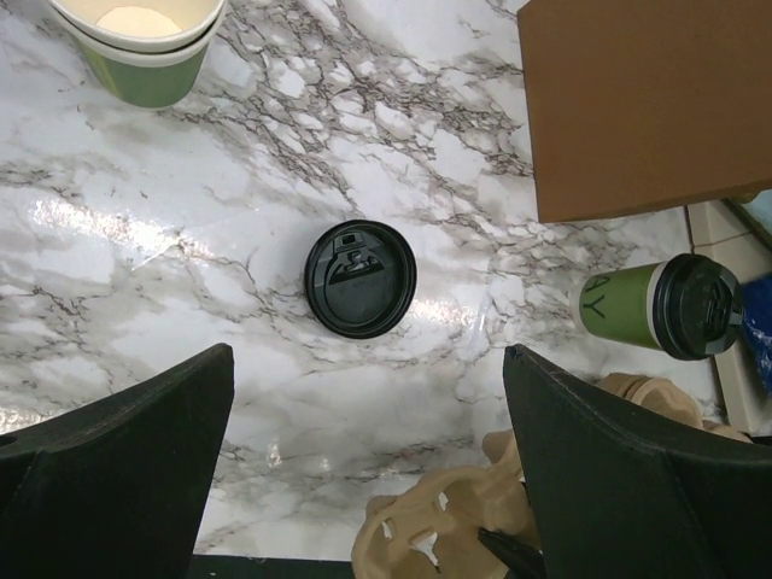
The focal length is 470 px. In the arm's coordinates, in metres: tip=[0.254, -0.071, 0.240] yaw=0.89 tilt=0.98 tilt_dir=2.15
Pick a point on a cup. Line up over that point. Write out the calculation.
Cup: at (677, 306)
Where the gripper would land: (253, 331)
Offset right in the image ~ 0.309 m
Offset up in the image ~ 0.019 m
Image right, in the arm's axes = (cos(yaw), sin(yaw)) = (cos(0.89), sin(0.89)) = (0.629, 0.777)
Image up, in the arm's axes = (-sin(yaw), cos(yaw)) = (-0.777, 0.629)
Move = offset right * image right + offset up * image up = 0.309 * (0.629, 0.777) + 0.019 * (-0.777, 0.629) = (0.180, 0.252) m
New position = tip + move = (0.254, -0.071) + (0.180, 0.252) = (0.434, 0.181) m
Distance to move = sqrt(0.180**2 + 0.252**2) = 0.310 m
Lined up before the move (within 0.02 m)? 0.310 >= 0.02, so no
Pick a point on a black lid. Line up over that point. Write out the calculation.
Black lid: at (360, 280)
Where the gripper would land: (253, 331)
Offset right in the image ~ 0.078 m
Offset up in the image ~ 0.040 m
Image right, in the arm's axes = (cos(yaw), sin(yaw)) = (cos(0.89), sin(0.89)) = (0.629, 0.777)
Image up, in the arm's axes = (-sin(yaw), cos(yaw)) = (-0.777, 0.629)
Move = offset right * image right + offset up * image up = 0.078 * (0.629, 0.777) + 0.040 * (-0.777, 0.629) = (0.018, 0.086) m
New position = tip + move = (0.254, -0.071) + (0.018, 0.086) = (0.272, 0.015) m
Distance to move = sqrt(0.018**2 + 0.086**2) = 0.088 m
Lined up before the move (within 0.02 m)? 0.088 >= 0.02, so no
